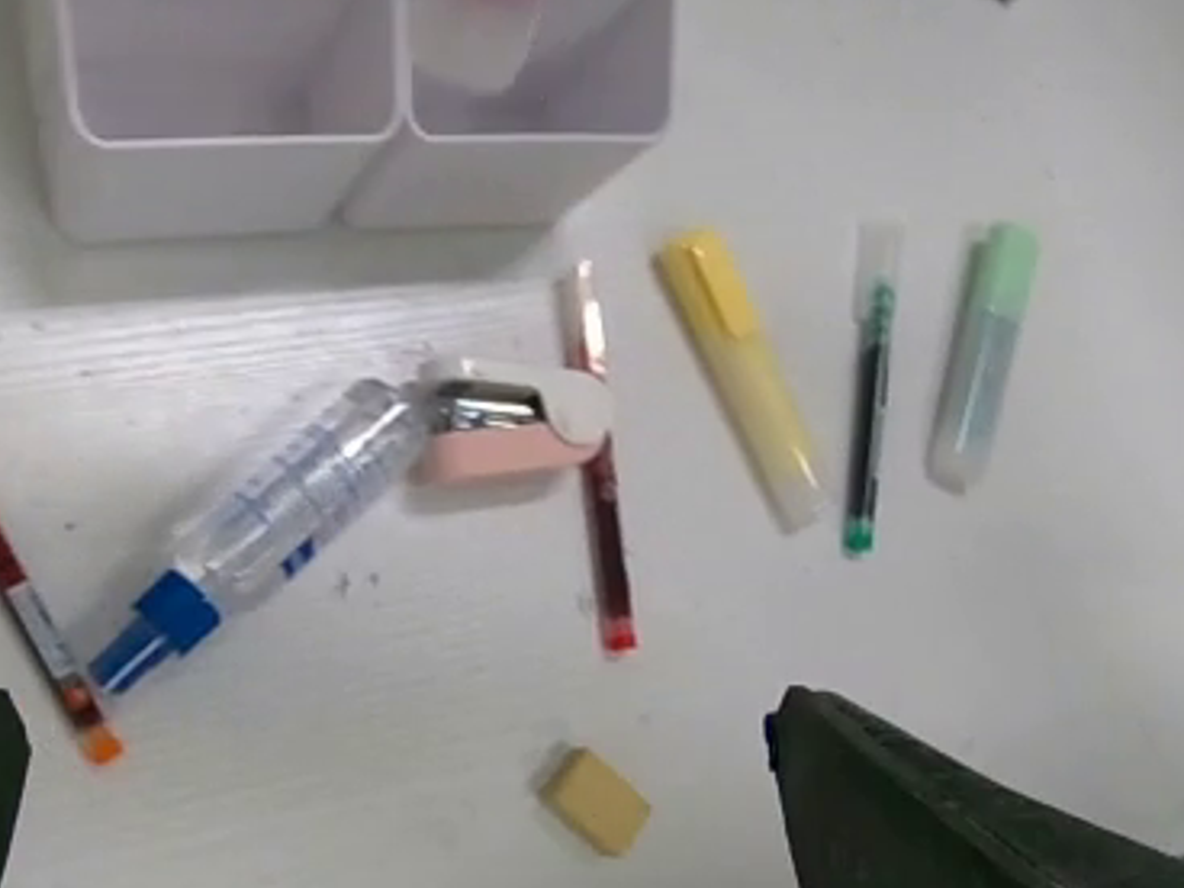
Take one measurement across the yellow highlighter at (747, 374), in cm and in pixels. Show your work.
Real size ≈ 11.8 cm
Opposite edges: (680, 236), (816, 514)
Apparent size = √((816 − 680)² + (514 − 236)²) = 309 px
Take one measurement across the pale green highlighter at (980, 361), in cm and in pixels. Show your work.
Real size ≈ 12.0 cm
Opposite edges: (954, 491), (1010, 223)
Apparent size = √((1010 − 954)² + (491 − 223)²) = 274 px
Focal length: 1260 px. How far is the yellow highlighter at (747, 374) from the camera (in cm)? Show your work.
Distance from the camera = focal length × real size ÷ apparent size = 1260 × 11.8 ÷ 309 = 48.1 cm
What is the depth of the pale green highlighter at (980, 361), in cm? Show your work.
Distance from the camera = focal length × real size ÷ apparent size = 1260 × 12.0 ÷ 274 = 55.2 cm
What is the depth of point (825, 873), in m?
0.133
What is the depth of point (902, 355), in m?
0.520
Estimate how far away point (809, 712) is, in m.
0.141
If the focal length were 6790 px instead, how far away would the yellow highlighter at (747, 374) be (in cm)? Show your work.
Distance from the camera = focal length × real size ÷ apparent size = 6790 × 11.8 ÷ 309 = 259.3 cm
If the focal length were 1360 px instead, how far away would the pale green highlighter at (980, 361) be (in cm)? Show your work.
Distance from the camera = focal length × real size ÷ apparent size = 1360 × 12.0 ÷ 274 = 59.6 cm
